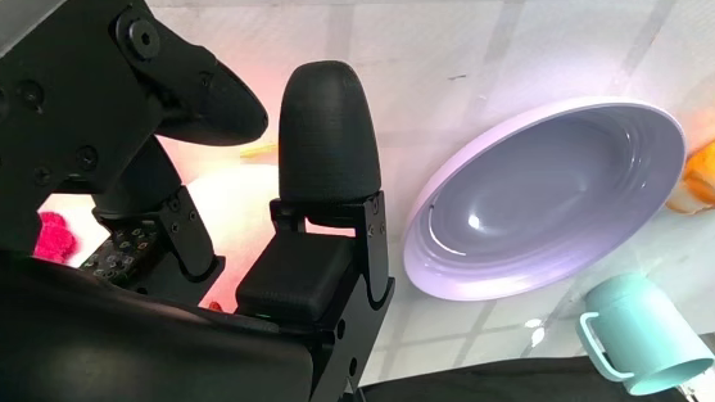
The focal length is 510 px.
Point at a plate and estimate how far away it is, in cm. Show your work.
Pixel: (630, 126)
Edge pixels: (405, 265), (679, 127)
Apparent size = sqrt((679 - 405)**2 + (265 - 127)**2) = 307 px
True size ~ 19.1 cm
Distance from the camera = focal length * true size / apparent size = 510 * 19.1 / 307 = 31.7 cm
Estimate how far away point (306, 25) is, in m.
0.233
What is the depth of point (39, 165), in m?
0.070
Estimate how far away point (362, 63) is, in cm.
25.6
